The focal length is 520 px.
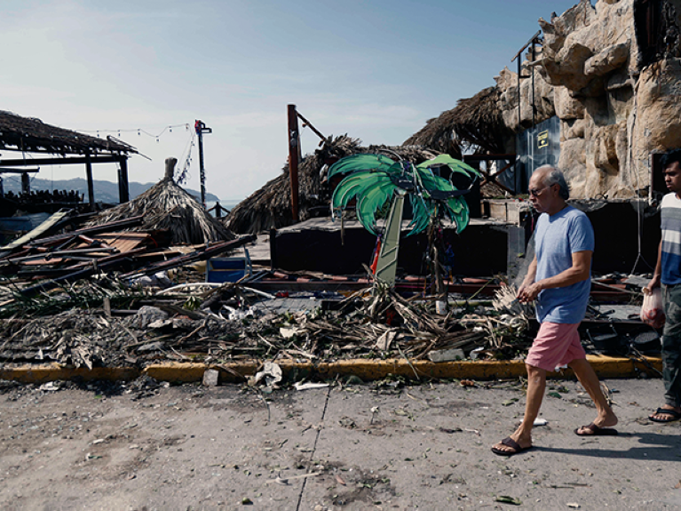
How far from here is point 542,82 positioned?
50.2 ft

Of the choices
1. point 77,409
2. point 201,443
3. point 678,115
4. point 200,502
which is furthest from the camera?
point 678,115

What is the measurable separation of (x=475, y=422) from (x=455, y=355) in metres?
1.08

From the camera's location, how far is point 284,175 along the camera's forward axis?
18.5 m

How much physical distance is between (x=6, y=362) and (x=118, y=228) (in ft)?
27.2

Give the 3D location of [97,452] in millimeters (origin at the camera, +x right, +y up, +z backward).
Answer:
(-1616, -1316, -3557)

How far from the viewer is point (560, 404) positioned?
13.1ft

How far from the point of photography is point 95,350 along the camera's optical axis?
5195 mm

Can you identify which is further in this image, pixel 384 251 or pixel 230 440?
pixel 384 251

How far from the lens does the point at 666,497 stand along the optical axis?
2688 millimetres

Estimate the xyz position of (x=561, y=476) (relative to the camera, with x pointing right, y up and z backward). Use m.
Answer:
(1.30, -1.29, -2.94)

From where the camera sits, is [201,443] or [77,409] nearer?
[201,443]

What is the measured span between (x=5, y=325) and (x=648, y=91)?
413 inches

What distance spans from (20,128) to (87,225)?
4.79 meters

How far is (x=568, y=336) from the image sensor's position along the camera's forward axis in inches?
126

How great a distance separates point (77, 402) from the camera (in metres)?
4.54

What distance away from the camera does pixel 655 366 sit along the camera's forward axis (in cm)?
455

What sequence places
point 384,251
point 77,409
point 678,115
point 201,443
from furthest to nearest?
point 678,115 > point 384,251 > point 77,409 > point 201,443

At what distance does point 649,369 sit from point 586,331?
0.63 meters

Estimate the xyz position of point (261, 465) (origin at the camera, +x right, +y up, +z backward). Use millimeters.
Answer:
(-488, -1310, -3262)

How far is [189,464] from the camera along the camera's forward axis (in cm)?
332

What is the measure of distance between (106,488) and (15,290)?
15.1 feet

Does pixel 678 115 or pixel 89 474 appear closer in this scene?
pixel 89 474
